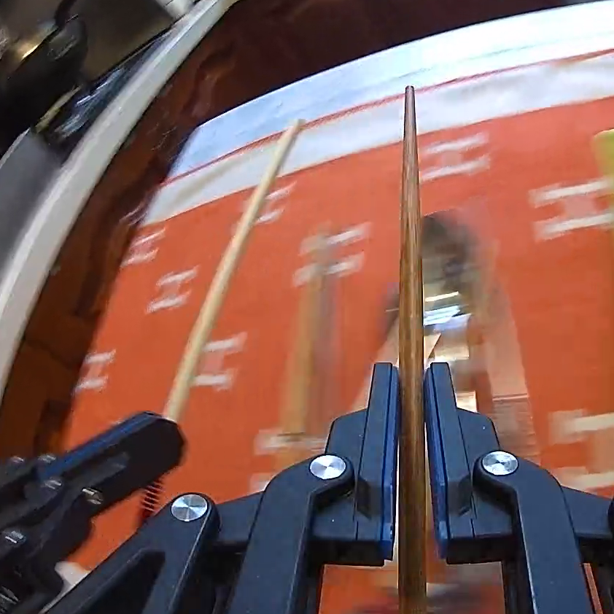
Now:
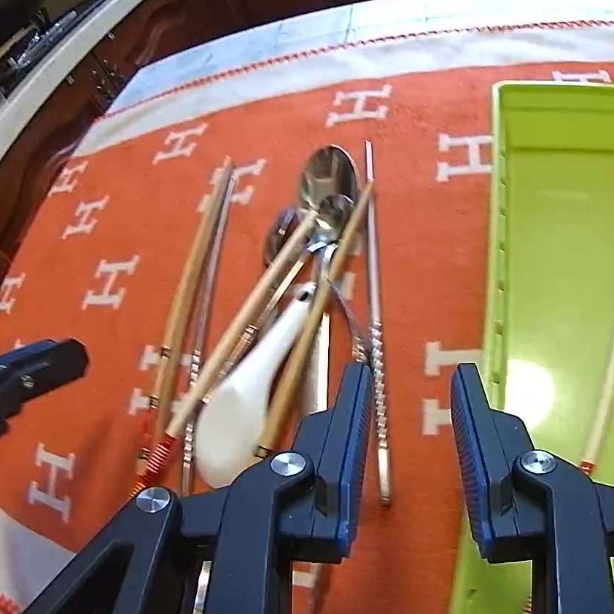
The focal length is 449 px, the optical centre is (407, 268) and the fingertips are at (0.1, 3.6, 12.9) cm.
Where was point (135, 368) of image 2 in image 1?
[253, 453]
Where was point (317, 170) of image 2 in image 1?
[429, 237]
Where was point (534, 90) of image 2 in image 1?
out of view
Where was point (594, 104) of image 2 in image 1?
out of view
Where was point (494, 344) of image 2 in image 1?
out of view
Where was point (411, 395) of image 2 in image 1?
[563, 460]
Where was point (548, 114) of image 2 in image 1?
out of view
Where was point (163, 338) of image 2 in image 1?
[279, 421]
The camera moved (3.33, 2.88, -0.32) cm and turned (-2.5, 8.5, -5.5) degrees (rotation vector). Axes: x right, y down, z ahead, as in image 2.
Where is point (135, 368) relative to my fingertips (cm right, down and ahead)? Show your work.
In image 1: (253, 453)
Lens distortion: significant, but it mostly cancels in the depth
With the camera's turn undone = (253, 453) rotated by (2.5, -8.5, 5.5) degrees = (160, 423)
Shift in y = 423 - 368 = 55 px
Pixels from centre = 423 - 268 = 155 px
Depth = (focal length * move down - pixels from centre * move ahead) / shift = (449 * 2.88 - 155 * (-0.32)) / 55 = (1293.12 - (-49.6)) / 55 = 1342.72 / 55 = 24.4 cm
Right of the camera: about -17.4 cm
Down from the camera: about 6.4 cm
From the fingertips = (right, down, depth) - fingertips = (-17.4, 6.4, 24.4) - (0.1, 3.6, 12.9) = (-17.5, 2.8, 11.5) cm
Would the fingertips close on that exact spot? no
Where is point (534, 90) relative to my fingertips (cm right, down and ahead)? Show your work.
In image 1: out of view, so can't triangulate
Depth by eye: about 24.5 cm
Right of the camera: about 7.5 cm
Down from the camera: about -10.6 cm
From the fingertips = (right, down, depth) - fingertips = (7.5, -10.6, 24.5) - (0.1, 3.6, 12.9) = (7.4, -14.2, 11.6) cm
Would the fingertips close on that exact spot? no
